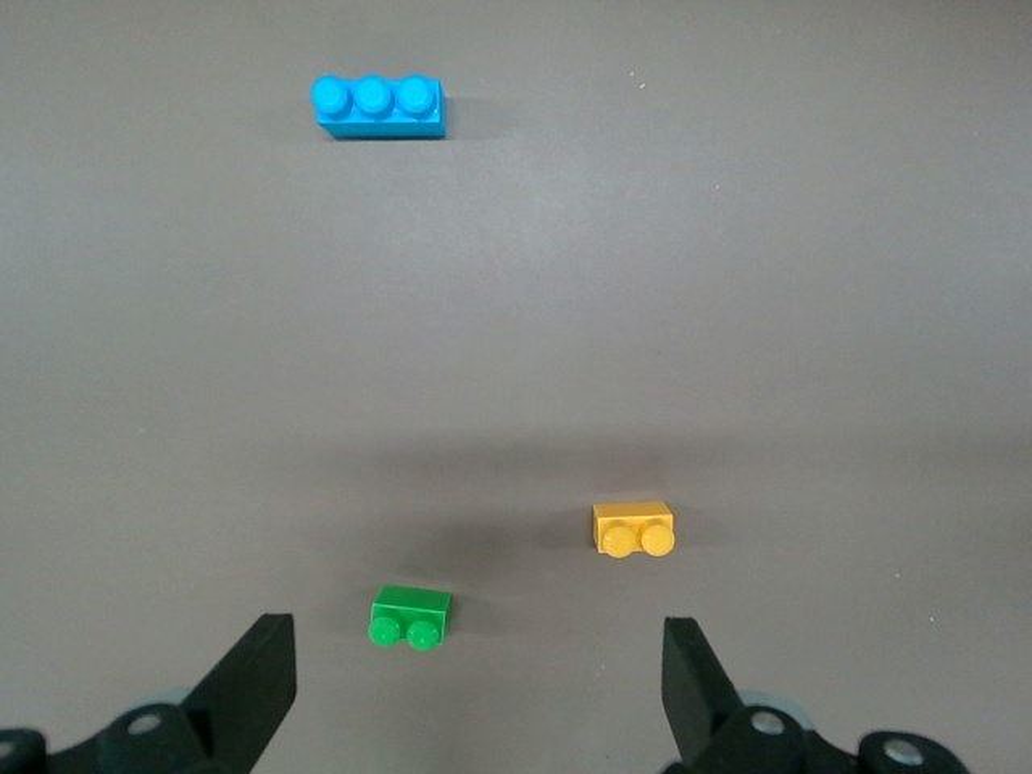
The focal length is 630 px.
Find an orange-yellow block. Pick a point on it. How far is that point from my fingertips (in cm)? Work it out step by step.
Where the fingertips would meet: pixel (481, 630), depth ≈ 16.4 cm
Orange-yellow block: pixel (629, 528), depth ≈ 50.8 cm
Ahead = object depth - fingertip depth = 50.8 - 16.4 = 34.4 cm
Right of the fingertips ≈ 9.9 cm
Down from the fingertips ≈ 4.7 cm
Straight-line distance = √(ahead² + right² + down²) = √(34.4² + 9.9² + 4.7²) = 36.1 cm
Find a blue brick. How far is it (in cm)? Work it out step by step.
Position in the image: (378, 108)
Edge pixels: (313, 106), (444, 106)
Apparent size = 444 - 313 = 131 px
Physical size ≈ 9.7 cm
Distance from the camera = focal length × physical size / apparent size = 630 × 9.7 / 131 = 46.6 cm
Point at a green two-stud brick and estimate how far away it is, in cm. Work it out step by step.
Position in the image: (407, 613)
Edge pixels: (371, 613), (446, 622)
Apparent size = √((446 - 371)² + (622 - 613)²) = 76 px
Physical size ≈ 6.3 cm
Distance from the camera = focal length × physical size / apparent size = 630 × 6.3 / 76 = 52.2 cm
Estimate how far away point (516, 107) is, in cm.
50.4
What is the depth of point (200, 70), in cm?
50.1
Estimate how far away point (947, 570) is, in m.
0.555
